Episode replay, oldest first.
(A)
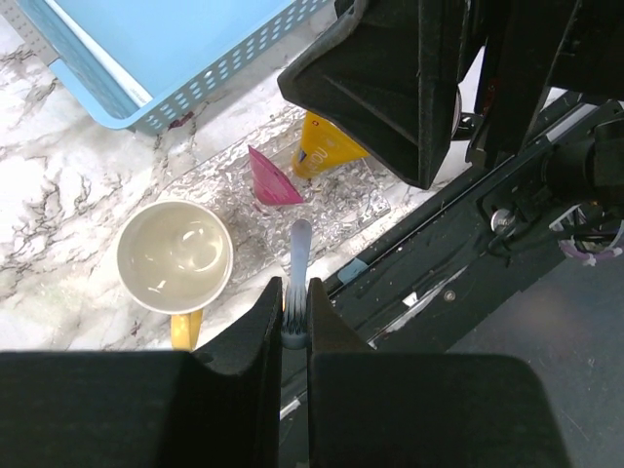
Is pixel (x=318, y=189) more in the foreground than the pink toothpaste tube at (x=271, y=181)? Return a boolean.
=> False
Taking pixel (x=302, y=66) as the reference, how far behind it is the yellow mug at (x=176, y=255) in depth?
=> Around 0.216 m.
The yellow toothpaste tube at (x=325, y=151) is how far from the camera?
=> Around 0.262 m.
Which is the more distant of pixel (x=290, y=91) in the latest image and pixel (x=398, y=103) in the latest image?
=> Pixel (x=290, y=91) in the latest image.
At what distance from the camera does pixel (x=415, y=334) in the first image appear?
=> Around 0.404 m.
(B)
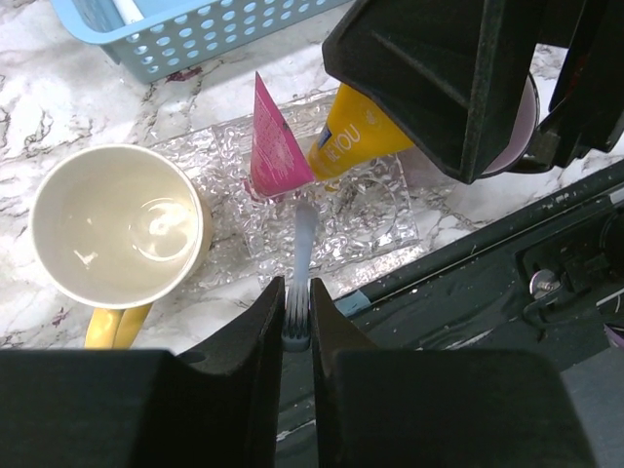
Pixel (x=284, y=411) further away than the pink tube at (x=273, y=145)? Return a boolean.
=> True
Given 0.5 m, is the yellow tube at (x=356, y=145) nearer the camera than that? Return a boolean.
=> True
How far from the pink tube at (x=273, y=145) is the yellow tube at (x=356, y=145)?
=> Around 0.049 m.
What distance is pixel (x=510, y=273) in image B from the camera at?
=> Around 0.333 m.
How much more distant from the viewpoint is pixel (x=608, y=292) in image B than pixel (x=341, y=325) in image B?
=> Around 0.242 m.
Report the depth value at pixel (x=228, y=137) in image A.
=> Around 0.367 m.
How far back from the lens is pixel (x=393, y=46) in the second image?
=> Around 0.111 m.
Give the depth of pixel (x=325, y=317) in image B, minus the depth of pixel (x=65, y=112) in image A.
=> -0.241 m.
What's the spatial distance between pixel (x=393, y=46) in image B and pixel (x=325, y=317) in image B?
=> Around 0.081 m.
